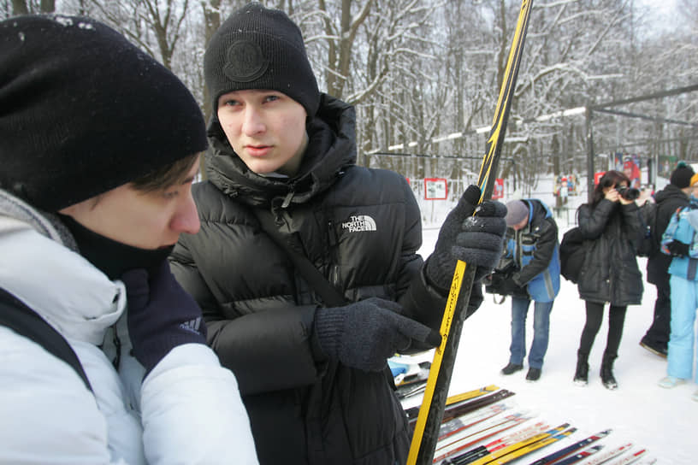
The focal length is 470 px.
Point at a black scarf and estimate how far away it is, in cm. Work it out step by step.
Pixel: (113, 251)
Opposite edges: (59, 215), (156, 265)
Size in pixels = sqrt((156 - 59)^2 + (265 - 215)^2) = 109 px
Real size ≈ 15.3 cm
Distance from the camera = focal length * real size / size in pixels = 470 * 15.3 / 109 = 66.0 cm
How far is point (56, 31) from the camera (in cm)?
59.4
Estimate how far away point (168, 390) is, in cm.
62.1
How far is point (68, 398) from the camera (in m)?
0.498
